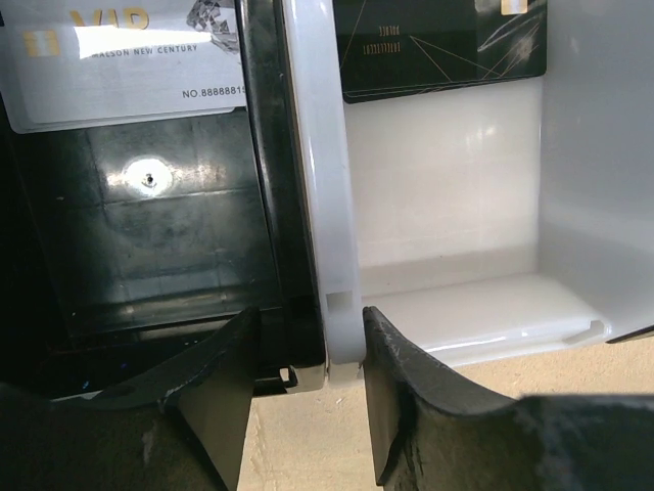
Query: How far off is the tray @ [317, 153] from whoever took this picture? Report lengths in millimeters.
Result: 95 mm
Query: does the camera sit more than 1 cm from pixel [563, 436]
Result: Yes
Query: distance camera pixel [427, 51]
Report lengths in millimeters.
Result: 157 mm
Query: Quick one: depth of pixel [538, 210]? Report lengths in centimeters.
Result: 18.6 cm
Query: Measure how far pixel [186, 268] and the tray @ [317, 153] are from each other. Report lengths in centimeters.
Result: 10.5 cm
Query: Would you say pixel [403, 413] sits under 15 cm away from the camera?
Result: Yes
